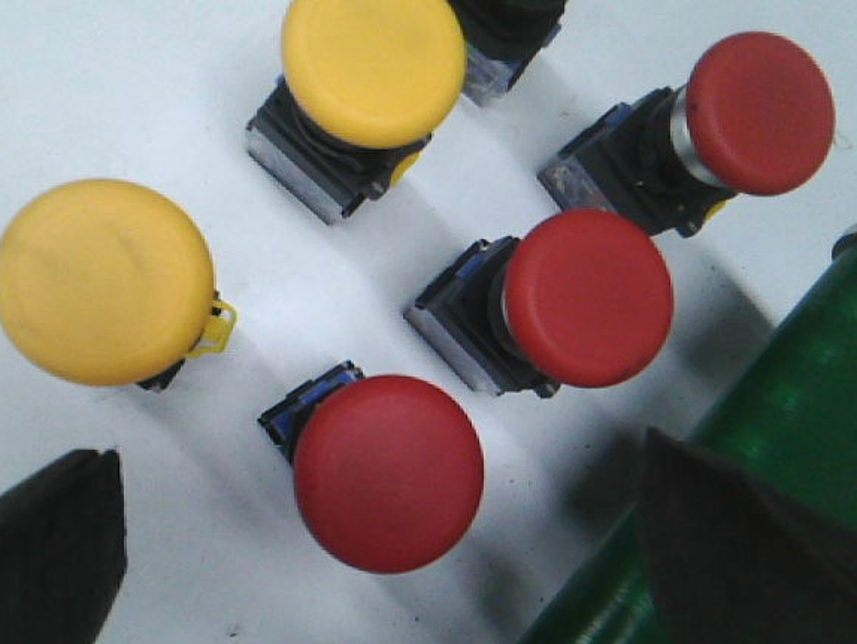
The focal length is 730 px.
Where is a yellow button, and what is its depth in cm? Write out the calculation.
Position in the image: (374, 67)
Edge pixels: (285, 73), (463, 73)
Apparent size = 463 - 285 = 178 px
Actual size ≈ 3.7 cm
Depth = focal length · actual size / apparent size = 730 · 3.7 / 178 = 15.2 cm
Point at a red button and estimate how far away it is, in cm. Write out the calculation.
Position in the image: (390, 469)
Edge pixels: (388, 375), (388, 571)
Apparent size = 571 - 375 = 196 px
Actual size ≈ 3.7 cm
Depth = focal length · actual size / apparent size = 730 · 3.7 / 196 = 13.8 cm
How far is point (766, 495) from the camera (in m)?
0.086
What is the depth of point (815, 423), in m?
0.173
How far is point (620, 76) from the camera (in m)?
0.249
